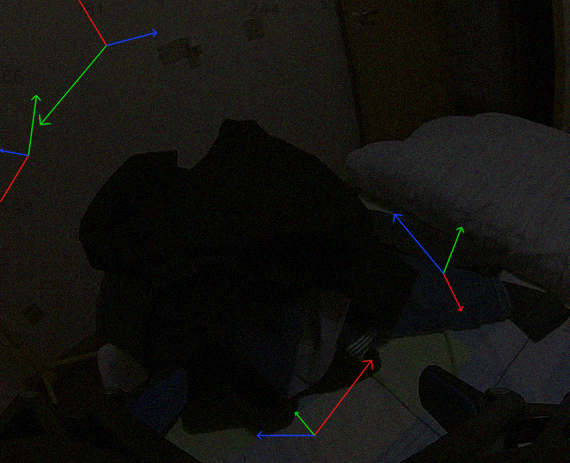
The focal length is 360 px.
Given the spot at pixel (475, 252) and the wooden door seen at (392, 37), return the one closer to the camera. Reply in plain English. Of the spot at pixel (475, 252) and the wooden door seen at (392, 37), the lower depth value goes to the spot at pixel (475, 252).
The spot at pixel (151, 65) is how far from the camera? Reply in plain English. The camera sees the spot at pixel (151, 65) at a depth of 134.8 cm.
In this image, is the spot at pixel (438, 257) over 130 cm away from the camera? No
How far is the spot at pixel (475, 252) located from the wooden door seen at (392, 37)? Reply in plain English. The wooden door seen at (392, 37) lies at a distance from the spot at pixel (475, 252) of about 172.9 cm.
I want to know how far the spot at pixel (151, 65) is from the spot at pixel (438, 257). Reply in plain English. The distance of the spot at pixel (151, 65) from the spot at pixel (438, 257) is about 132.6 cm.
